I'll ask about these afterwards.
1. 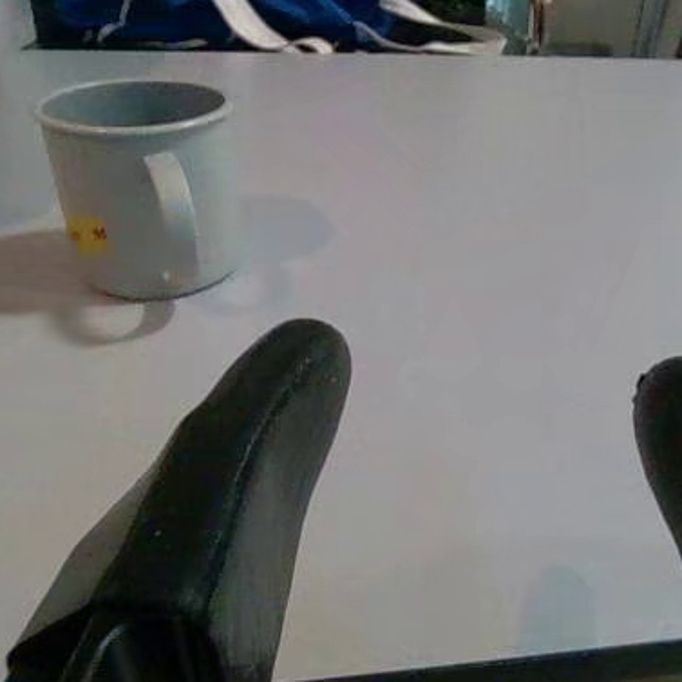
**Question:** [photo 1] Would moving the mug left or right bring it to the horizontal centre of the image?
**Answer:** Right

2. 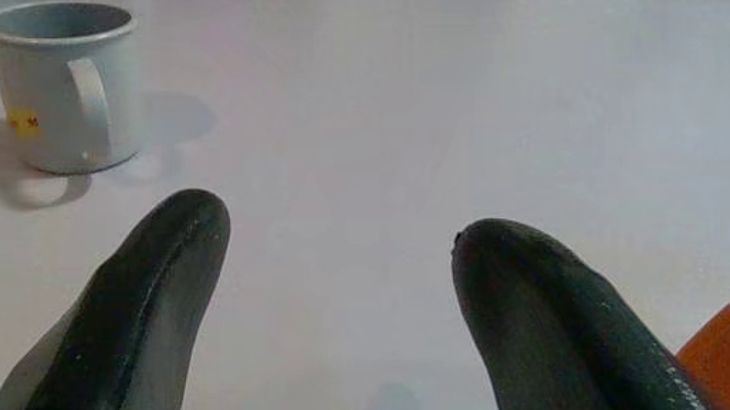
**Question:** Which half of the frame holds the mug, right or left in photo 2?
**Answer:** Left

